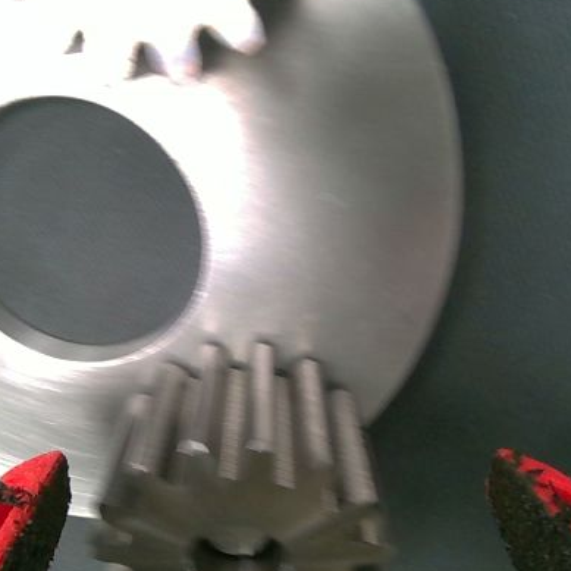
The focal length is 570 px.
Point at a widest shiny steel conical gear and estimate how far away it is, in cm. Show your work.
Pixel: (241, 502)
Edge pixels: (115, 474), (380, 518)
Size in pixels = √((380 − 115)² + (518 − 474)²) = 269 px
Real size ≈ 4.2 cm
Distance = focal length × real size / size in pixels = 570 × 4.2 / 269 = 8.9 cm
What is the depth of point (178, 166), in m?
0.098
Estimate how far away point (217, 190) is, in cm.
9.8
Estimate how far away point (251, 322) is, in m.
0.109
